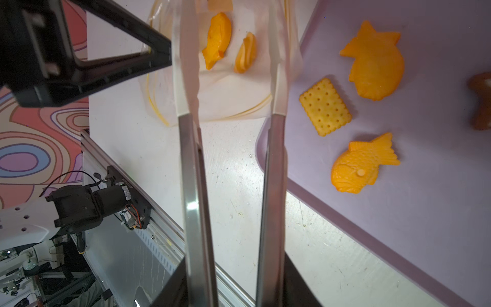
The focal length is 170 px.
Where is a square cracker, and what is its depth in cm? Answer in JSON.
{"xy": [325, 106], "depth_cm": 17.8}
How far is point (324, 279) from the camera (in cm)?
21.4
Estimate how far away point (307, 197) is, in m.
0.20
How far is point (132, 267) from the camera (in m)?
0.50
